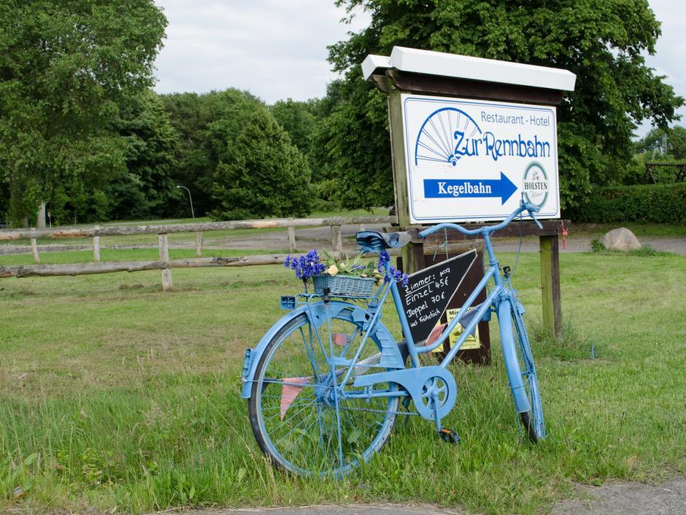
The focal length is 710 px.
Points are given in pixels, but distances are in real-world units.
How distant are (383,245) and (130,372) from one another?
3.50 m

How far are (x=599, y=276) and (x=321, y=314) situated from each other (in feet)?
39.6

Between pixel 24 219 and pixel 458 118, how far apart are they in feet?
148

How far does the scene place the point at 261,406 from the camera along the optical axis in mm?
3625

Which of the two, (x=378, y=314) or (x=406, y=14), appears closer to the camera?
(x=378, y=314)

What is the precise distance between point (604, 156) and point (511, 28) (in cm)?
730

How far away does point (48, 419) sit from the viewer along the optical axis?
4.33 m

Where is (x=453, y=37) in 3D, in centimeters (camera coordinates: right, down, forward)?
(406, -807, 2620)

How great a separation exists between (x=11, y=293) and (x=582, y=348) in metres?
11.1

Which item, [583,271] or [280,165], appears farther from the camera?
[280,165]

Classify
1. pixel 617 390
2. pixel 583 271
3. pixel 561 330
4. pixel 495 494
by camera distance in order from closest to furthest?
pixel 495 494, pixel 617 390, pixel 561 330, pixel 583 271

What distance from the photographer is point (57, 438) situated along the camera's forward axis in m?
4.13

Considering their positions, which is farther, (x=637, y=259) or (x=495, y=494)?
(x=637, y=259)

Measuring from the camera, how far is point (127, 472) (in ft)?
12.5

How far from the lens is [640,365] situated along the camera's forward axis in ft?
20.9

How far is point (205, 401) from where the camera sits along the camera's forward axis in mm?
4743

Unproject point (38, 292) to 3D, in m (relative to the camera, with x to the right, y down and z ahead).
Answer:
(-6.05, 0.70, 14.17)

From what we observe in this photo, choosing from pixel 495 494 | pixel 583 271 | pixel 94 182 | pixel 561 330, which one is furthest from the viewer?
pixel 94 182

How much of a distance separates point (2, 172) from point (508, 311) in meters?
43.8

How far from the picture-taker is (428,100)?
613 centimetres

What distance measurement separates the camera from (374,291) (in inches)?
162

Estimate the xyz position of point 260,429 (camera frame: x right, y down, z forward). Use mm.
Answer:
(-412, 861, 3575)

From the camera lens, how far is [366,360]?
3980mm
